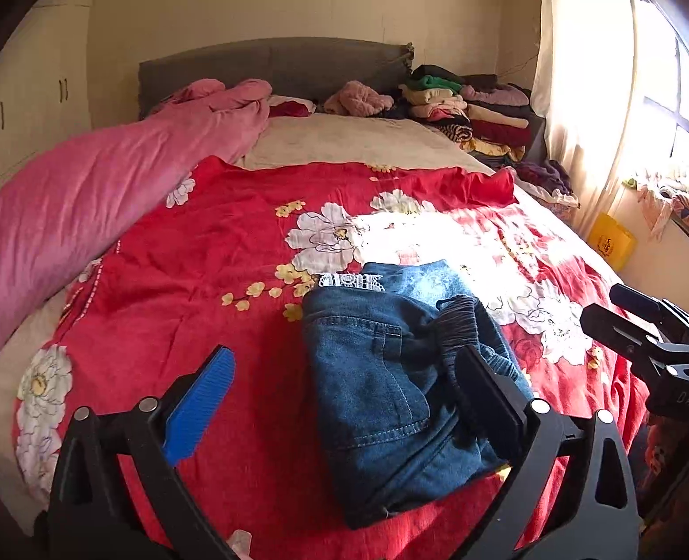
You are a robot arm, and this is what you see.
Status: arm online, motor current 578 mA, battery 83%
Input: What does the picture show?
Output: Robot gripper jaws reach toward folded blue denim on a bed with a red floral cover, with a pile of folded clothes by the headboard.
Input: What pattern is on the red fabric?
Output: White and yellow flowers
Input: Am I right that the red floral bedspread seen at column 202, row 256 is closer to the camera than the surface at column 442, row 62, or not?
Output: yes
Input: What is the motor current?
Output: The motor current is 578 mA.
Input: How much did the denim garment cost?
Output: Can't tell from the photo
